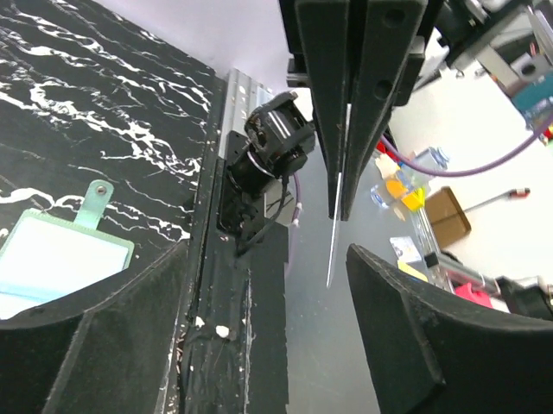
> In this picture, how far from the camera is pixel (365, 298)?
12.1 centimeters
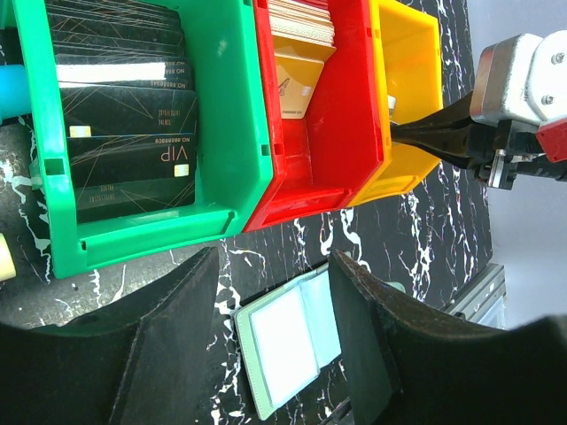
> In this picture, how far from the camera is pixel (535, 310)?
67.1 centimeters
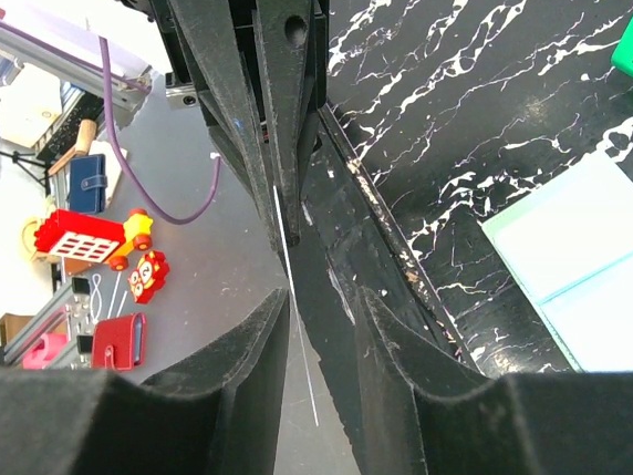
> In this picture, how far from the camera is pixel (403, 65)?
45.2 centimeters
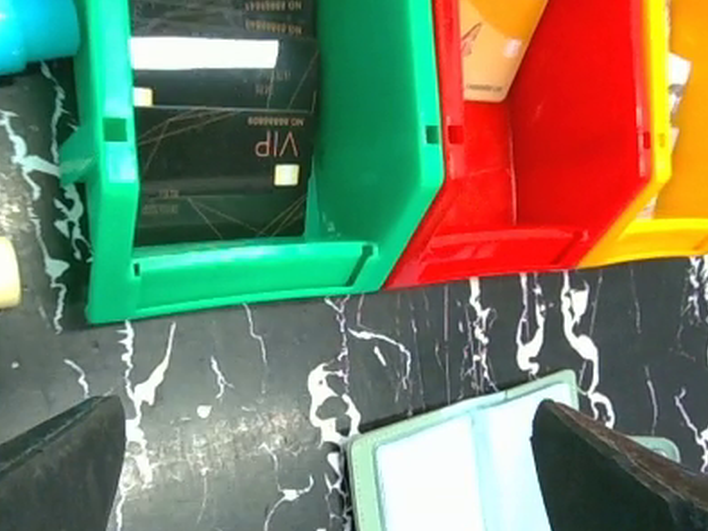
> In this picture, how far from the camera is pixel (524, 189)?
37.7 centimeters
